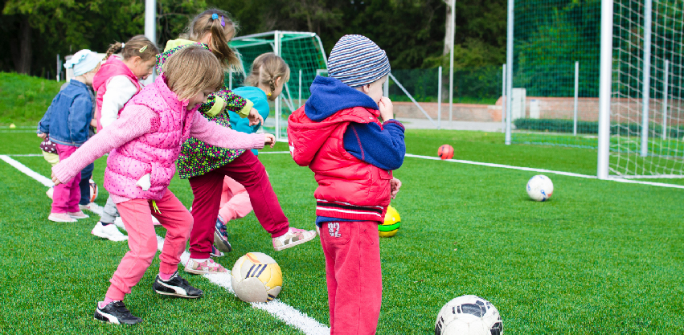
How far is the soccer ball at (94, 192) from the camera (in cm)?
635.2
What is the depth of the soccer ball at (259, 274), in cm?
324.0
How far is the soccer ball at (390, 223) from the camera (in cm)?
469.5
